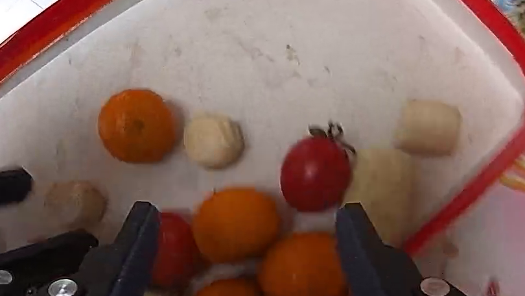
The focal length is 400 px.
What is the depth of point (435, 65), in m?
0.194
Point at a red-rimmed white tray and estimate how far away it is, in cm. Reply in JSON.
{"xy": [293, 8], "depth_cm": 21.9}
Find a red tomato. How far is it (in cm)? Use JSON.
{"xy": [315, 169], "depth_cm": 15.7}
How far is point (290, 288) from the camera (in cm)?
13.7
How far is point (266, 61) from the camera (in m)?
0.207
